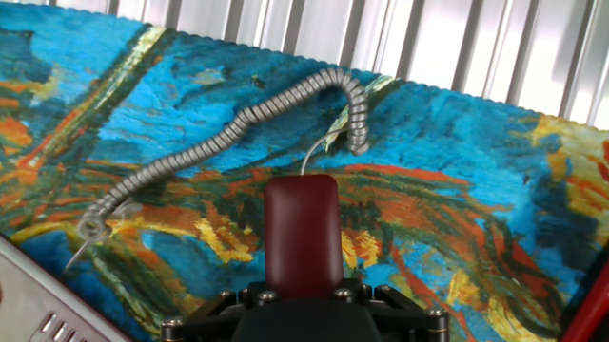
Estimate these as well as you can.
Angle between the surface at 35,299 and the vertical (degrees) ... 81°
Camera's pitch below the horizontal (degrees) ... 85°
